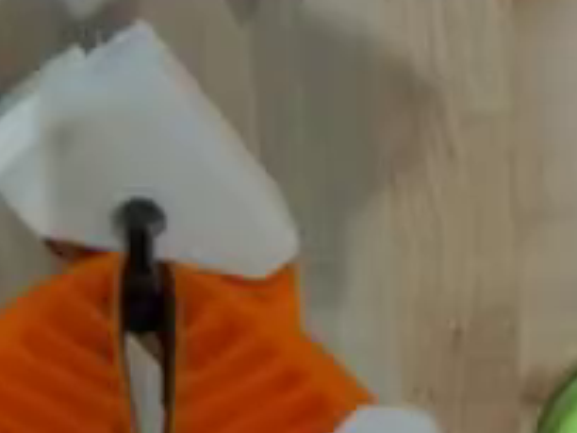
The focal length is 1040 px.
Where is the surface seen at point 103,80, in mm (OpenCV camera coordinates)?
(-34, -25, 188)

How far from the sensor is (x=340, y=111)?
0.39m

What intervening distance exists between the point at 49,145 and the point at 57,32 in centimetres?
18.7

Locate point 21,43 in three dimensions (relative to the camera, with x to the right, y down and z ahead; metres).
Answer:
(-0.096, -0.062, 0.364)

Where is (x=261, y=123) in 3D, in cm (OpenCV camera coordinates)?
(-1.1, -3.4, 38.3)

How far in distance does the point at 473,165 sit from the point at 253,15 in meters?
0.10

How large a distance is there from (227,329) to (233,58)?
21.5 centimetres

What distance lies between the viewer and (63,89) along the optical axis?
18.5 centimetres

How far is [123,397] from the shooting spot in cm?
16.2

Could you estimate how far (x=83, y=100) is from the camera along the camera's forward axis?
0.614 ft

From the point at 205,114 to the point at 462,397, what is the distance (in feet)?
0.85

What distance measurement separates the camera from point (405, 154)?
39.2 centimetres

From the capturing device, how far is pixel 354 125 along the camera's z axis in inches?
15.22

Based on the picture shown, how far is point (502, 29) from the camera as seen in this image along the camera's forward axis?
382 mm

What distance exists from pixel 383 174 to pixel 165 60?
208 mm

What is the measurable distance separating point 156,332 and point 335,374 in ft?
0.11

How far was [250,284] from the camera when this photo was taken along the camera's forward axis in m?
0.22

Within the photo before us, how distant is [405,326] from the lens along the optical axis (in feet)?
1.36
